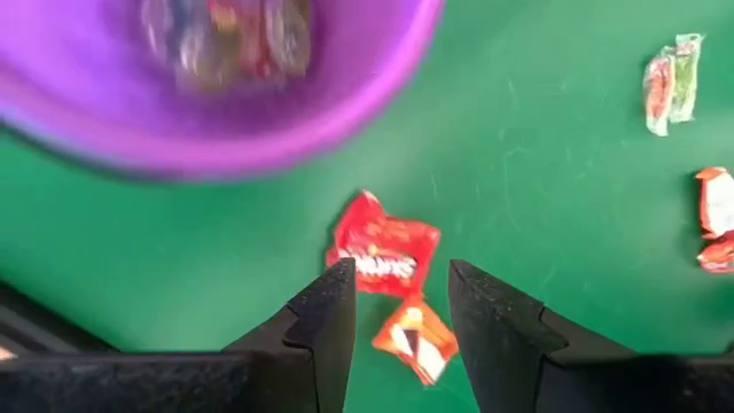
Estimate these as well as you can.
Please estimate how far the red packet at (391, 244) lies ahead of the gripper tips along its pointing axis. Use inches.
~5.8 inches
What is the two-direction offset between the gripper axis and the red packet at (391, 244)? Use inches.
right: 0.2 inches, down: 2.3 inches
